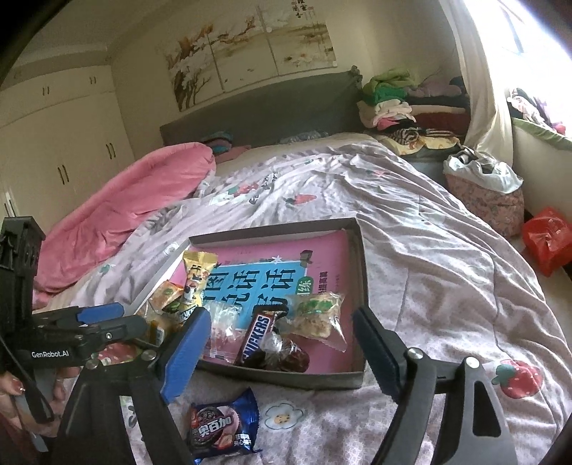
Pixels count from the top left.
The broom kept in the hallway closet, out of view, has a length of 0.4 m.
[request] With the spot at pixel (332, 175) as zero, what's the depth of the spot at pixel (272, 128)? Roughly is fine. Answer in a sentence.
[reply] The range offset of the spot at pixel (272, 128) beyond the spot at pixel (332, 175) is 124cm.
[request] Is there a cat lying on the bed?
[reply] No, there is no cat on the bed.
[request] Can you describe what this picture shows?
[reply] A gripper reaches over a bed toward a shallow box of wrapped snacks, with another packet lying in front of the box and piles of folded fabric in the background.
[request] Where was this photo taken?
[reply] in a bedroom, over a bed
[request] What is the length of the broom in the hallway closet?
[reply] The broom is 0.4 m long.
[request] Depth to the pink blanket seen at (118, 211), please. Roughly is fine. Answer in a sentence.
[reply] From the lens, the pink blanket seen at (118, 211) is about 61cm away.
